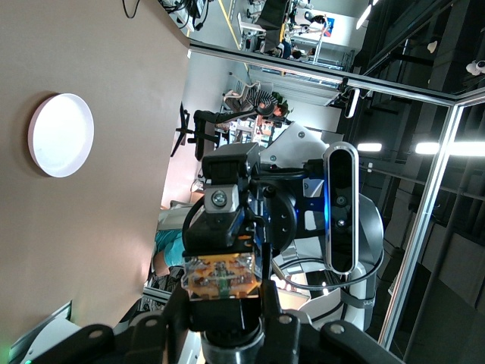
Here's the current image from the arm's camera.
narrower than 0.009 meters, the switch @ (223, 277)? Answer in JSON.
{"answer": false}
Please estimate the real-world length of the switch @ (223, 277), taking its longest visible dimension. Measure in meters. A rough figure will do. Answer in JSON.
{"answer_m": 0.04}
